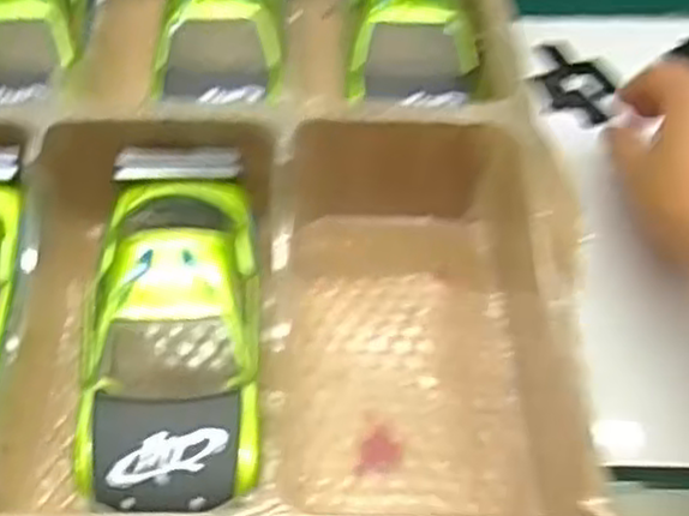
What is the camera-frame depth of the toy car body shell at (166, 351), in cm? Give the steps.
Edges: (168, 149), (166, 511)
Physical size across the view ≈ 11.2 cm
Size in pixels = √((168 - 166)² + (511 - 149)²) = 362 px
Focal length ≈ 870 px
Distance = focal length × physical size / size in pixels = 870 × 11.2 / 362 = 26.9 cm
